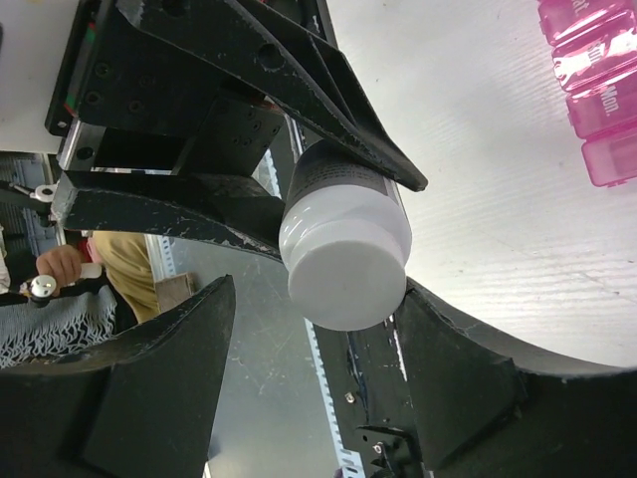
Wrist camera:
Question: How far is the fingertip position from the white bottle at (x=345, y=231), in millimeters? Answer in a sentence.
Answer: The distance separating the white bottle at (x=345, y=231) from the fingertips is 37 millimeters.

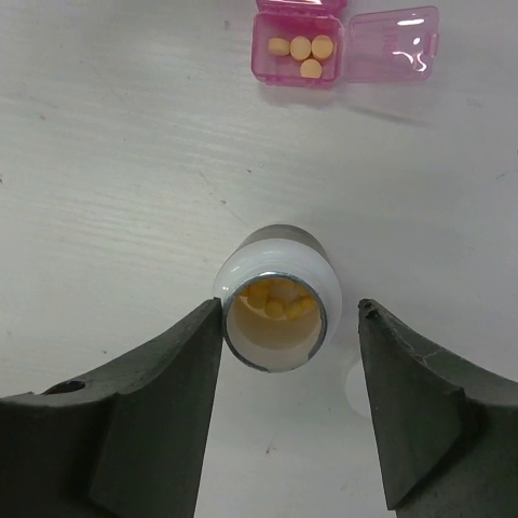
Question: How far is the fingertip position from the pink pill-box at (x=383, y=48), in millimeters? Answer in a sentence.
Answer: The distance separating the pink pill-box from the fingertips is 113 millimeters.

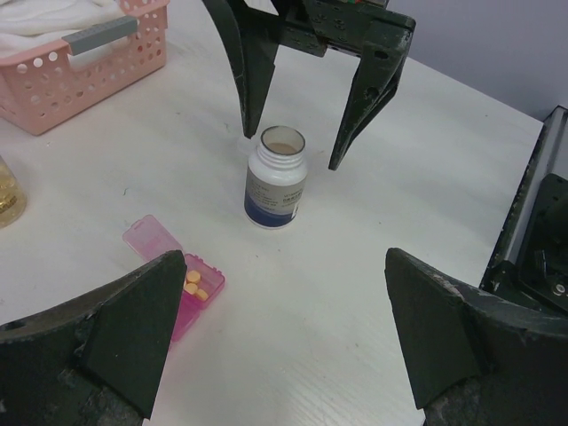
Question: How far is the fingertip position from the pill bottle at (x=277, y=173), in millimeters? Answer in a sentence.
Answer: The distance separating the pill bottle at (x=277, y=173) from the fingertips is 124 millimeters.

